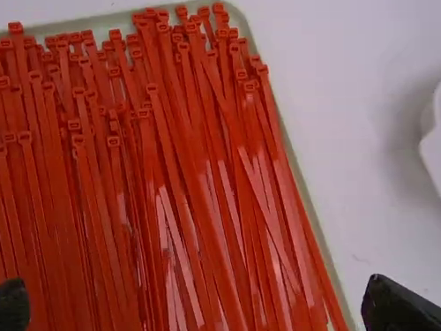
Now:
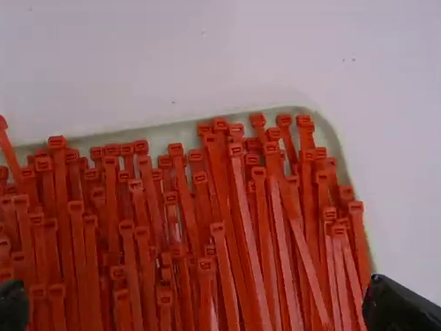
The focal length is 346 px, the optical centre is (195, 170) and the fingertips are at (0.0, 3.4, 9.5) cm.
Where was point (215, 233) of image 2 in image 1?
[150, 92]
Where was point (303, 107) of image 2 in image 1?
out of view
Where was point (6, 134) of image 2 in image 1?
out of view
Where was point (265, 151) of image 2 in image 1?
[187, 30]
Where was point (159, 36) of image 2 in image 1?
out of view
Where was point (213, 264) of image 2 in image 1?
[150, 114]
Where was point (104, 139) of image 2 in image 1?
[56, 28]
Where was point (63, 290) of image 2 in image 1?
[29, 136]
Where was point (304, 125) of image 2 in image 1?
[219, 11]
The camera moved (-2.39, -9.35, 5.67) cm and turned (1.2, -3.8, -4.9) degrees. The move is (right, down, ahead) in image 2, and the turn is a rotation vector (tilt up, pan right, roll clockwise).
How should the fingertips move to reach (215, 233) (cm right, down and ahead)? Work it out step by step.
In image 1: (150, 92)
Lens distortion: small
Corrected for the turn = (150, 92) rotated by (-1.2, 3.8, 4.9) degrees = (180, 97)
Shift in y = 97 − 233 = -136 px
Pixels from centre = 97 − 170 = -73 px
Depth = (focal length × move down − pixels from centre × move ahead) / shift = (346 × (-9.35) − (-73) × 5.67) / (-136) = (-3235.1 − (-413.91)) / (-136) = -2821.19 / (-136) = 20.7 cm
Right of the camera = (x − centre x) × depth / focal length = (215 − 195) × 20.7 / 346 = 1.2 cm
Down from the camera = (y − centre y) × depth / focal length = (233 − 170) × 20.7 / 346 = 3.8 cm
From the fingertips = (right, down, depth) − fingertips = (1.2, 3.8, 20.7) − (0.0, 3.4, 9.5) = (1.2, 0.4, 11.2) cm
Would the fingertips close on that exact spot? no
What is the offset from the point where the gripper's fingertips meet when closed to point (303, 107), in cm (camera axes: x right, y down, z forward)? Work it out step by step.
In image 1: out of view, so can't triangulate
Estimated depth ≈ 23.8 cm
Right of the camera = (x − centre x) × depth / focal length = (303 − 195) × 23.8 / 346 = 7.4 cm
Down from the camera = (y − centre y) × depth / focal length = (107 − 170) × 23.8 / 346 = -4.3 cm
From the fingertips = (right, down, depth) − fingertips = (7.4, -4.3, 23.8) − (0.0, 3.4, 9.5) = (7.4, -7.7, 14.3) cm
Would the fingertips close on that exact spot? no
